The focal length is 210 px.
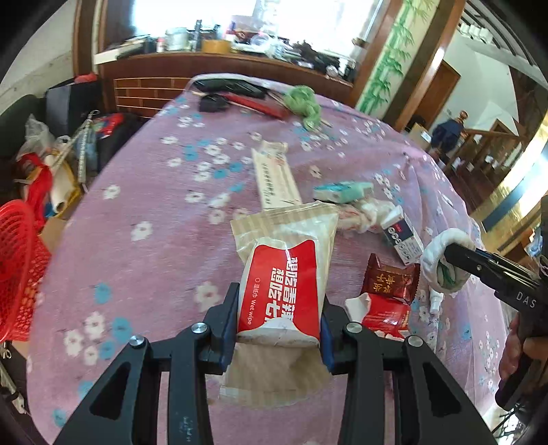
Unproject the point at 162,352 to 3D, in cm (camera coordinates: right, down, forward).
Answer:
(-4.3, 4.5, 6.4)

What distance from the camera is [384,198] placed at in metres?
0.350

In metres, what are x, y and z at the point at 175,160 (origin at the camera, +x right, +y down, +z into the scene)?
(-0.143, -0.110, 0.272)

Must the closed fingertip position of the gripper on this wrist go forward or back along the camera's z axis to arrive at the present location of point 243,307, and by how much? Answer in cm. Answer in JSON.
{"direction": "back", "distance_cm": 3.4}

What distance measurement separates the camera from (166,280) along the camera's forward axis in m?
0.179

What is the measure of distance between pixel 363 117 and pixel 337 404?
74.8cm

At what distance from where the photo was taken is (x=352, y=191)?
0.256 metres

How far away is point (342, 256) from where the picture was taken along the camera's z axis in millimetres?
247

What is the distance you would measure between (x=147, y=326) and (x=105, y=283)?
6.4cm

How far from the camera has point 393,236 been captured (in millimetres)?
254

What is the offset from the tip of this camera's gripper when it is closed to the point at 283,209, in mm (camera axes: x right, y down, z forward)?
(7, -53, 14)

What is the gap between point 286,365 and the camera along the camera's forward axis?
0.278 ft

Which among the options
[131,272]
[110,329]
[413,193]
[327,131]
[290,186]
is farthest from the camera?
[327,131]

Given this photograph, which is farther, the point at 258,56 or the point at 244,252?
the point at 258,56

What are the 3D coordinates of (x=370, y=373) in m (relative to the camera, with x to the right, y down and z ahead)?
(0.031, 0.045, 0.052)

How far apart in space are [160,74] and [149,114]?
219 millimetres

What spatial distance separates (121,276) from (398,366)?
22.6cm

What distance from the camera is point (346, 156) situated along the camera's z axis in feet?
1.268

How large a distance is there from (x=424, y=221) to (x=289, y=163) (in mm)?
294

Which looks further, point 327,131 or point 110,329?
point 327,131

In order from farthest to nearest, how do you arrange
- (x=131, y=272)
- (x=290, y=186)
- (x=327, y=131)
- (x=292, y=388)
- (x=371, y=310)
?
1. (x=327, y=131)
2. (x=290, y=186)
3. (x=371, y=310)
4. (x=131, y=272)
5. (x=292, y=388)

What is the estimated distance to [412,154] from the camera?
548 mm

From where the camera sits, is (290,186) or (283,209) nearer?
(283,209)

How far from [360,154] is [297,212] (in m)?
0.367

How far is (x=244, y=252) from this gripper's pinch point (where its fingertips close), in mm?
32

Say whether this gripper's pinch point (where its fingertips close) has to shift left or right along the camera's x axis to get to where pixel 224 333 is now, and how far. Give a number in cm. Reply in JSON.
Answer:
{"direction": "left", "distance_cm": 1.9}

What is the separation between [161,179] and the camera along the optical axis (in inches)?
9.66
